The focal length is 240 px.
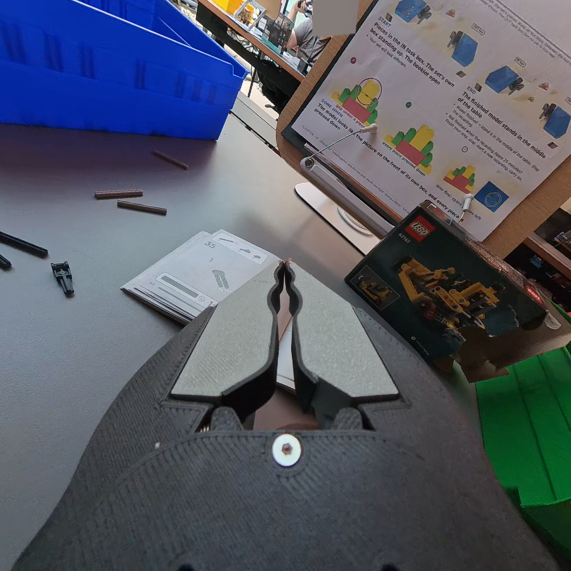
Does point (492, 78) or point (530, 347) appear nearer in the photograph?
point (530, 347)

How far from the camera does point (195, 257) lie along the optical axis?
0.669ft

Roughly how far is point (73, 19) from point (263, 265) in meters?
0.24

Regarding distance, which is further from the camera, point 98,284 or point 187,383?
point 98,284

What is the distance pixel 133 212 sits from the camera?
8.54 inches

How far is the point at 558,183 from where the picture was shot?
28.1 cm

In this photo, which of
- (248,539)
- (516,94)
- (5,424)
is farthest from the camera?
(516,94)

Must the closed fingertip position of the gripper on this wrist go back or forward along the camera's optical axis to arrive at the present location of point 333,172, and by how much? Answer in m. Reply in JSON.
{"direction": "forward", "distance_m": 0.161}

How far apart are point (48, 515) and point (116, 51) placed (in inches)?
13.15

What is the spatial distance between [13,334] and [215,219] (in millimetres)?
183

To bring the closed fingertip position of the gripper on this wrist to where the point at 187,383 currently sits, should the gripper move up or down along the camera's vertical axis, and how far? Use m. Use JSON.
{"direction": "down", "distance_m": 0.041}

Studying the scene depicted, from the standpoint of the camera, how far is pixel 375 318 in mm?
296

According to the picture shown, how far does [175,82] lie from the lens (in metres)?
0.27

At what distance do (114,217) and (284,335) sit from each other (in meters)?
0.18

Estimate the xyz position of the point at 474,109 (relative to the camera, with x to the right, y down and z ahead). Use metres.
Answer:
(0.222, -0.207, 0.282)

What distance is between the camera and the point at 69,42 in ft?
0.64

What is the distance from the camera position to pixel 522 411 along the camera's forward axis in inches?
9.26

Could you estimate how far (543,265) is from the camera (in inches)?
59.28

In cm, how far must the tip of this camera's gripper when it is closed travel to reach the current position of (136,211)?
16.1

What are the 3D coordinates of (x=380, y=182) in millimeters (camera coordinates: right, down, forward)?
(123, -133, 310)

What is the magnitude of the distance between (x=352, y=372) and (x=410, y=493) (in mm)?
30

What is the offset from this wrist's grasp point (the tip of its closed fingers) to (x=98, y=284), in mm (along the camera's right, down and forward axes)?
(-128, 13, 12)

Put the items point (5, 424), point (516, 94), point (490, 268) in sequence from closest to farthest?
point (5, 424), point (490, 268), point (516, 94)

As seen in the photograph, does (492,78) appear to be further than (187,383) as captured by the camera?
Yes

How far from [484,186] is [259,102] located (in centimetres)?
372.7

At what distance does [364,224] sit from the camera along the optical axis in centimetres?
32.3

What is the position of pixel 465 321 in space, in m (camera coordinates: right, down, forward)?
(0.185, 0.036, 0.245)
